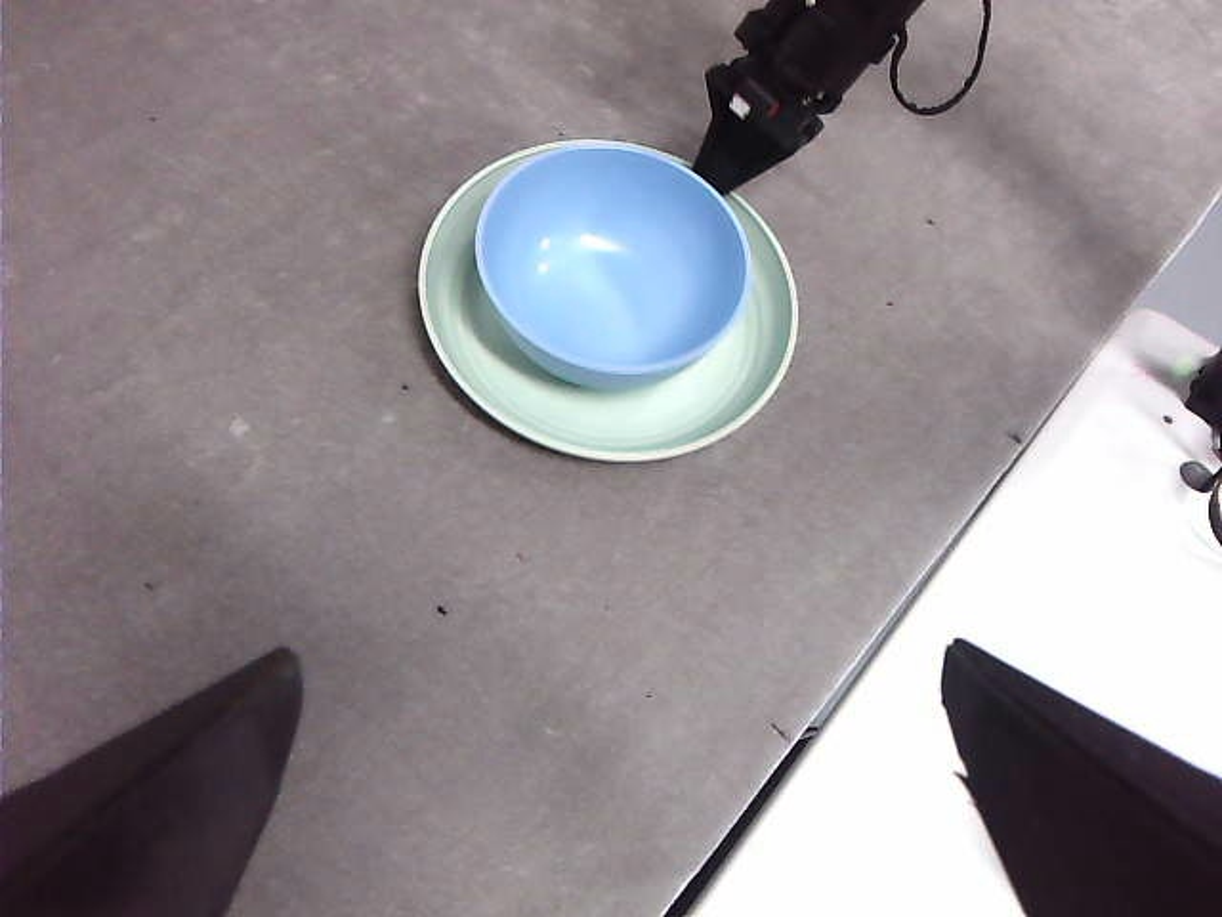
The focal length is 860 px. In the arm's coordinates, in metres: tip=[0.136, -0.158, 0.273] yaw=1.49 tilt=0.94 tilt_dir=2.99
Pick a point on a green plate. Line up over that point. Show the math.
Green plate: at (613, 417)
Spot straight below the gripper: (567, 900)
Gap right in the image ≈ 0.014 m
Gap up in the image ≈ 0.218 m
Image right, in the arm's axes = (cos(yaw), sin(yaw)) = (cos(1.49), sin(1.49)) = (0.081, 0.997)
Image up, in the arm's axes = (-sin(yaw), cos(yaw)) = (-0.997, 0.081)
Move = gap right × image right + gap up × image up = 0.014 × (0.081, 0.997) + 0.218 × (-0.997, 0.081) = (-0.216, 0.032) m
Goal = tip + move = (0.136, -0.158) + (-0.216, 0.032) = (-0.080, -0.126) m
Length of the move = √((-0.216)² + 0.032²) = 0.218 m
Lined up before moving (within 0.02 m)? 0.218 ≥ 0.02, so no
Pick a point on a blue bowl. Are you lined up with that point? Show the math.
Blue bowl: at (611, 256)
Spot straight below the gripper: (567, 900)
Gap right in the image ≈ 0.012 m
Gap up in the image ≈ 0.329 m
Image right, in the arm's axes = (cos(yaw), sin(yaw)) = (cos(1.49), sin(1.49)) = (0.081, 0.997)
Image up, in the arm's axes = (-sin(yaw), cos(yaw)) = (-0.997, 0.081)
Move = gap right × image right + gap up × image up = 0.012 × (0.081, 0.997) + 0.329 × (-0.997, 0.081) = (-0.327, 0.039) m
Goal = tip + move = (0.136, -0.158) + (-0.327, 0.039) = (-0.191, -0.119) m
Length of the move = √((-0.327)² + 0.039²) = 0.329 m
Lined up (within 0.02 m)? 0.329 ≥ 0.02, so no
